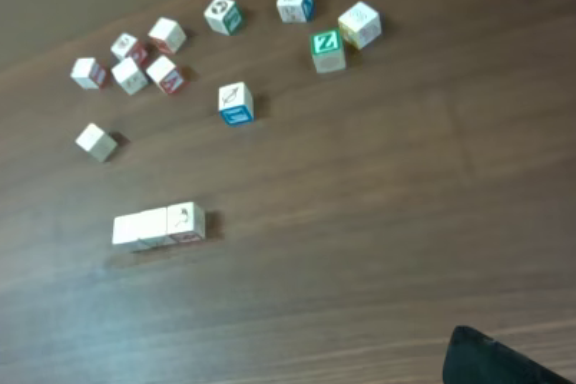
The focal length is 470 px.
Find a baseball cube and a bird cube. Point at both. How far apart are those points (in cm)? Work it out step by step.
Baseball cube: at (297, 0), depth ≈ 52.5 cm
Bird cube: at (360, 20), depth ≈ 47.7 cm
Offset in the image plane ≈ 6.9 cm
Depth offset = 52.5 - 47.7 = 4.8 cm
Distance = √(offset in the image plane² + depth offset²) = √(6.9² + 4.8²) = 8.4 cm
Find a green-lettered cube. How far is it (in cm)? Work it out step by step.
Location: (328, 55)
Opposite edges: (323, 33), (333, 71)
Size in the image = √((333 - 323)² + (71 - 33)²) = 39 px
True size ≈ 4.0 cm
Depth = focal length × true size / size in the image = 470 × 4.0 / 39 = 48.2 cm
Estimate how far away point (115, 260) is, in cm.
50.2
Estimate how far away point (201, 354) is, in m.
0.419
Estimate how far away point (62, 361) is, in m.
0.472
